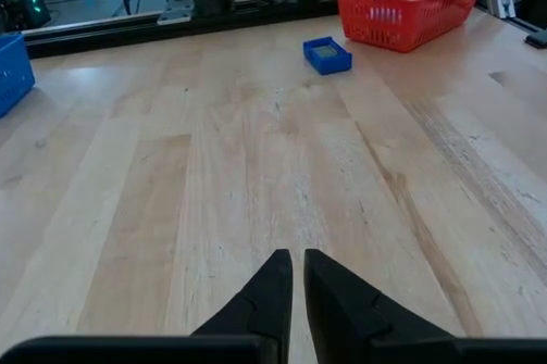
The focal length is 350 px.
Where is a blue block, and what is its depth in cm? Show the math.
Position in the image: (330, 59)
Opposite edges: (307, 59), (346, 51)
Size in pixels = √((346 - 307)² + (59 - 51)²) = 40 px
Actual size ≈ 4.4 cm
Distance from the camera = focal length × actual size / size in pixels = 350 × 4.4 / 40 = 38.5 cm
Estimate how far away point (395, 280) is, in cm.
18.0
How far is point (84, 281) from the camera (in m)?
0.203
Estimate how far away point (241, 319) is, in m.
0.063
